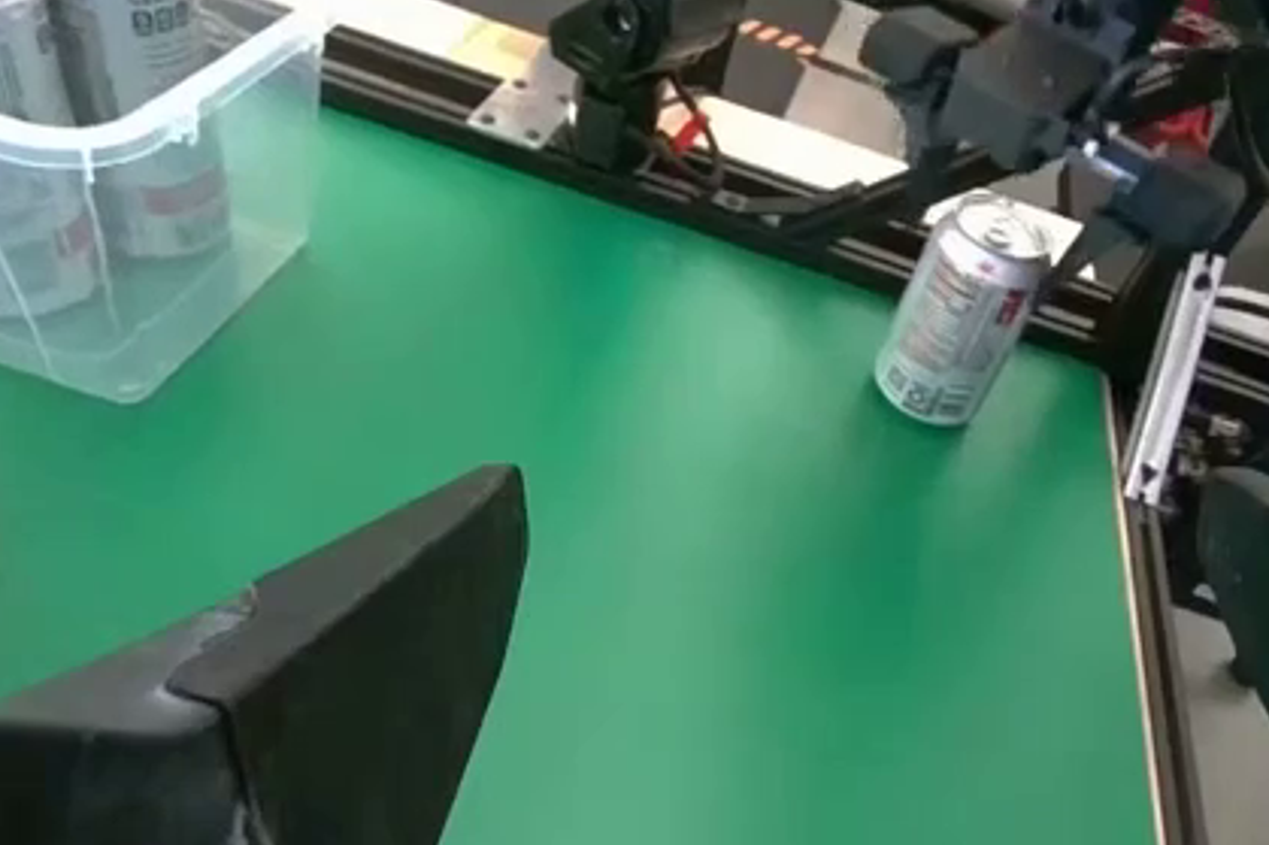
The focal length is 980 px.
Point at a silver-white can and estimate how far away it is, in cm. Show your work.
Pixel: (985, 261)
Edges: (918, 415), (1011, 205)
Span in the image = √((1011 - 918)² + (415 - 205)²) = 230 px
Real span ≈ 12.7 cm
Distance = focal length · real span / span in the image = 980 · 12.7 / 230 = 54.1 cm
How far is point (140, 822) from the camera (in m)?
0.05
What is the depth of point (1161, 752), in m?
0.44
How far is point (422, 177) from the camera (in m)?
0.60
